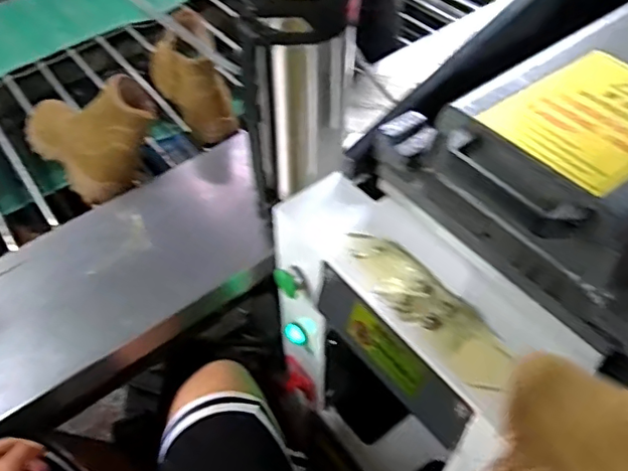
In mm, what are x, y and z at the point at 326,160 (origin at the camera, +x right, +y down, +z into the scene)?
(15, -97, 739)

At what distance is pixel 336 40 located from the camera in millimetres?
614

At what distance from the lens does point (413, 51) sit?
1.107 metres

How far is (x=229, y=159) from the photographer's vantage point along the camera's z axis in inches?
36.78

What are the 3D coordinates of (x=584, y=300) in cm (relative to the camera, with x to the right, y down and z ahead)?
(23.3, 5.6, 51.2)

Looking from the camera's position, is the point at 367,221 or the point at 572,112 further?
the point at 367,221

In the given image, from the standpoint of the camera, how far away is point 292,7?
57.9 centimetres

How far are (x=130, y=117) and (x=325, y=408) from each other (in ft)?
1.775

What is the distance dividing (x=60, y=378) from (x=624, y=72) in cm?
69.4

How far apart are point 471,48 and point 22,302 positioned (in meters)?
0.653

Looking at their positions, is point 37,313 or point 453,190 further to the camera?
point 37,313

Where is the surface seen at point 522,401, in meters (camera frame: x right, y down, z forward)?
(0.126, 0.100, 0.356)

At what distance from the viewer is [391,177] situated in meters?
0.637

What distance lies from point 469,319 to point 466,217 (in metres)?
0.104

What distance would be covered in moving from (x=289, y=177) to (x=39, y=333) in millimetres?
381

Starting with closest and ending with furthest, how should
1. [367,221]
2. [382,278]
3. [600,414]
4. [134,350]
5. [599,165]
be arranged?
[600,414] < [599,165] < [382,278] < [367,221] < [134,350]

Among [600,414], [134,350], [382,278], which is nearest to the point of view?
[600,414]

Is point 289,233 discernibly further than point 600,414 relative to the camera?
Yes

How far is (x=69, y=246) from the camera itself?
79.6 centimetres

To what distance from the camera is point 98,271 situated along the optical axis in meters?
0.766

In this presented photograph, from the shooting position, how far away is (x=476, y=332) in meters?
0.546

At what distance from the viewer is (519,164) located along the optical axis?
1.654 feet

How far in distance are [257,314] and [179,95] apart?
635 millimetres
